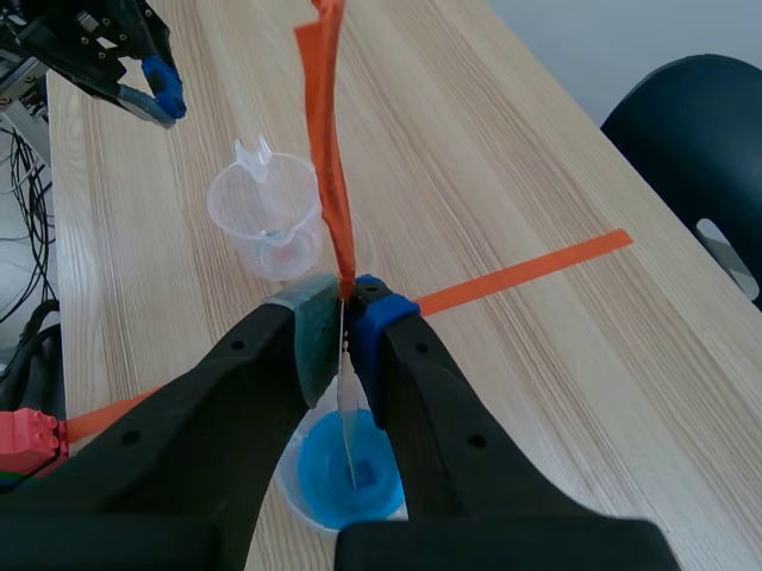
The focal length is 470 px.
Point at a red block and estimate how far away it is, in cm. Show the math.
Position in the image: (30, 441)
Opposite edges: (33, 409), (33, 470)
Size in pixels = 470 - 409 = 61 px
Real size ~ 4.5 cm
Distance = focal length * real size / size in pixels = 470 * 4.5 / 61 = 34.7 cm
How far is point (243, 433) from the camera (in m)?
0.083
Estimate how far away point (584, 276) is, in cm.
44.3
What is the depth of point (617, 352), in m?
0.405
